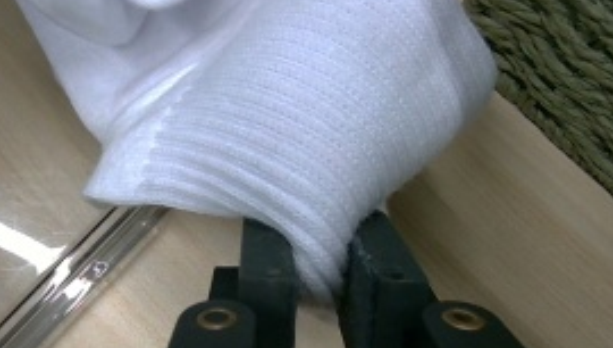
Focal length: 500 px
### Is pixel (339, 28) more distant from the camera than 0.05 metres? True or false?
True.

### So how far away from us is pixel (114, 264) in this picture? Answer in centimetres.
In camera coordinates, pixel (114, 264) has a depth of 14.4 centimetres.

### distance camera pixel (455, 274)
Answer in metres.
Pixel (455, 274) is at a depth of 0.145 metres.

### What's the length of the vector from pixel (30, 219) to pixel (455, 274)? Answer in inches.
The distance from pixel (30, 219) to pixel (455, 274) is 5.2 inches.

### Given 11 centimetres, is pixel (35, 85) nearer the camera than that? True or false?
False.

